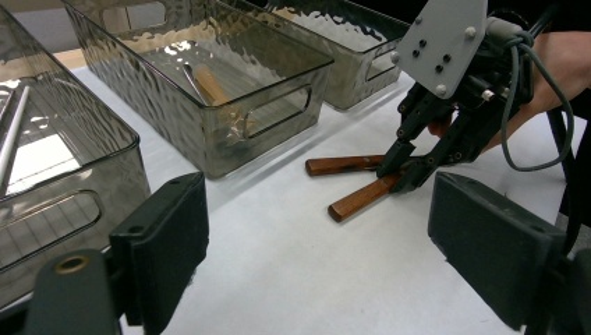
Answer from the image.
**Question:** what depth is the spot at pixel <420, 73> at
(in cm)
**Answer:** I'd say 21.3 cm.

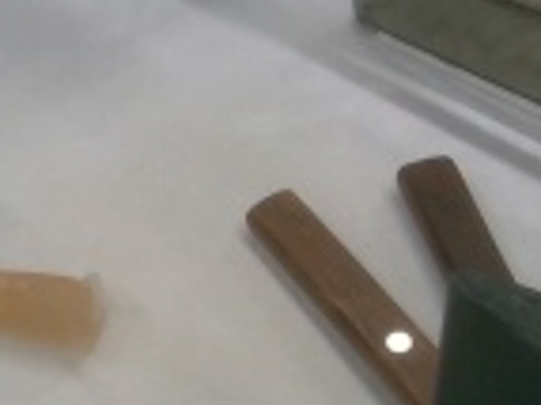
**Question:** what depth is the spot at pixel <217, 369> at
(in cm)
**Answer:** I'd say 21.0 cm.

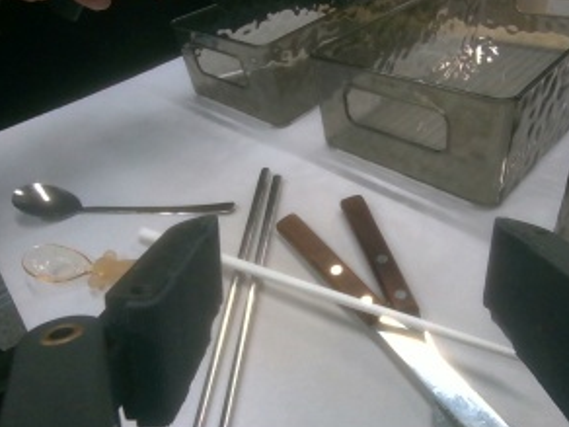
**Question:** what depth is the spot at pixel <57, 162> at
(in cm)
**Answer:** I'd say 41.5 cm.

